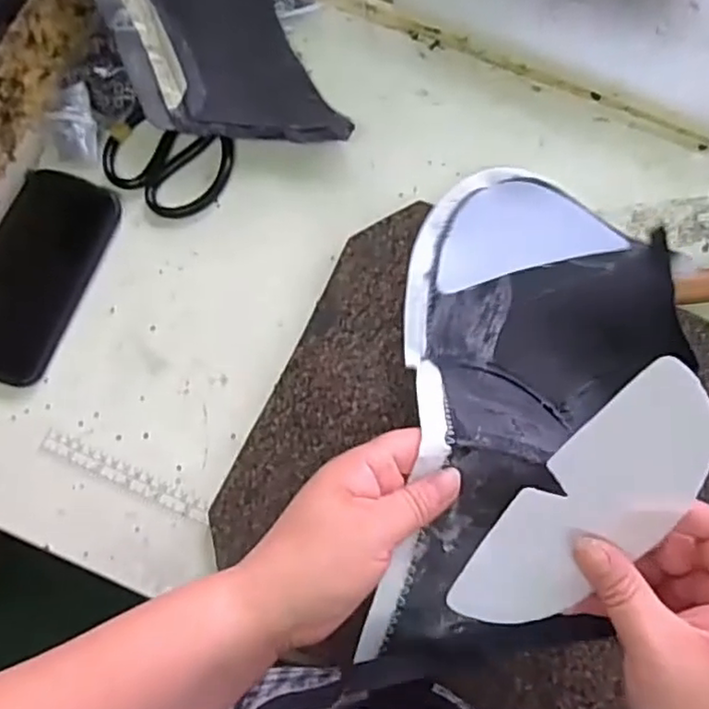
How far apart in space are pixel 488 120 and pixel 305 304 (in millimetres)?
221

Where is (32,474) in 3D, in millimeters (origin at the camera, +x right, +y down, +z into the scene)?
(-242, 92, 506)

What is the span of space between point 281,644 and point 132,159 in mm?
430

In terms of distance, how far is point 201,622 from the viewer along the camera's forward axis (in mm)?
276

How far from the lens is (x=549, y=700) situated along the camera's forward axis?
42.1cm

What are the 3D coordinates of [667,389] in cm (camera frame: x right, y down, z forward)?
(12.7, 1.4, 25.3)

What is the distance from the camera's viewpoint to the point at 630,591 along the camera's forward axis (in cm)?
26.8

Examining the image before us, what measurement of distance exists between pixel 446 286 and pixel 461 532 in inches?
8.09

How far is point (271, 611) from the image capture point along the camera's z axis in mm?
280

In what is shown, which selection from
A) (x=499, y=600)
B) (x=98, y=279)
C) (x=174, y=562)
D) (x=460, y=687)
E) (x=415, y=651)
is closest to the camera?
(x=499, y=600)

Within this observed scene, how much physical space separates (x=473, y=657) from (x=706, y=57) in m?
0.502

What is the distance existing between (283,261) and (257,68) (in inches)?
6.43

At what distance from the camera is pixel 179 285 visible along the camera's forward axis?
0.534 meters

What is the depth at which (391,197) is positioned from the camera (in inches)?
21.22

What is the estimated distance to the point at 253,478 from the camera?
0.473m

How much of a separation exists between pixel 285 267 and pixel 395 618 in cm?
29.8

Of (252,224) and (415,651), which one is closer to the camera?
(415,651)

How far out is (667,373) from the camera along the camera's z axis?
0.823 ft

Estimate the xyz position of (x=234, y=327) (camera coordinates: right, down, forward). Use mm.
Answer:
(-93, -20, 522)

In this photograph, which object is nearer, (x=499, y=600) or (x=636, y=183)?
(x=499, y=600)

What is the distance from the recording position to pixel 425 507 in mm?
312

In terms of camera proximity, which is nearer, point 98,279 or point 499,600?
point 499,600

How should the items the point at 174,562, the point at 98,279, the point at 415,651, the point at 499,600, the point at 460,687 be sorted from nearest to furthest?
the point at 499,600, the point at 415,651, the point at 460,687, the point at 174,562, the point at 98,279
